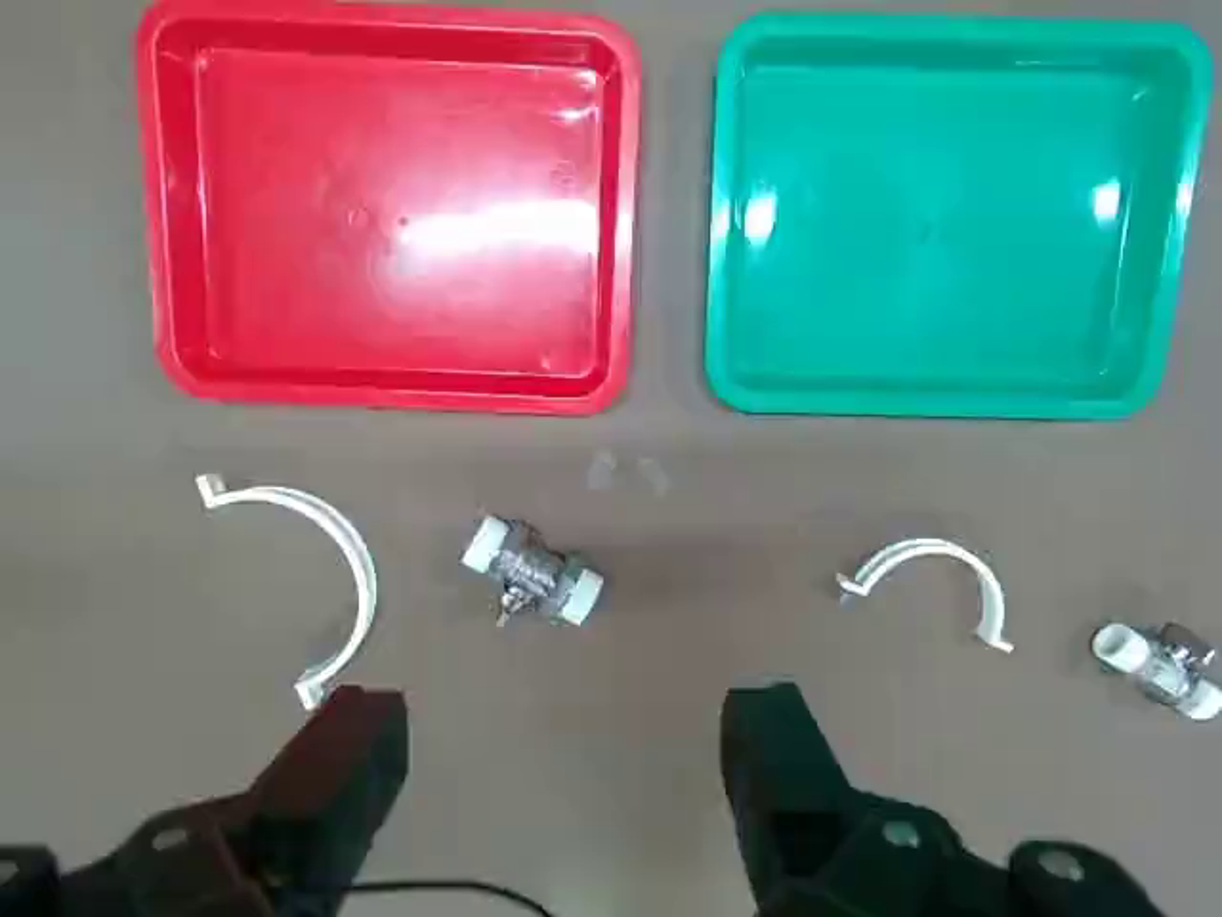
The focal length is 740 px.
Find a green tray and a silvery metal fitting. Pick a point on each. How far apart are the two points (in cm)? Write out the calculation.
Green tray: pixel (736, 232), depth: about 52.0 cm
Silvery metal fitting: pixel (533, 568), depth: about 53.5 cm
Offset in the image plane: about 27.9 cm
Depth offset = 53.5 - 52.0 = 1.5 cm
Distance = sqrt(offset in the image plane^2 + depth offset^2) = sqrt(27.9^2 + 1.5^2) = 27.9 cm
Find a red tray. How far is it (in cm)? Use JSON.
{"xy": [172, 285], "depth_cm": 51.5}
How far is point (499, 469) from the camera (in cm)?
56.6
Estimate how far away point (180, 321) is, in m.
0.522
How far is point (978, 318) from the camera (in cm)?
54.6
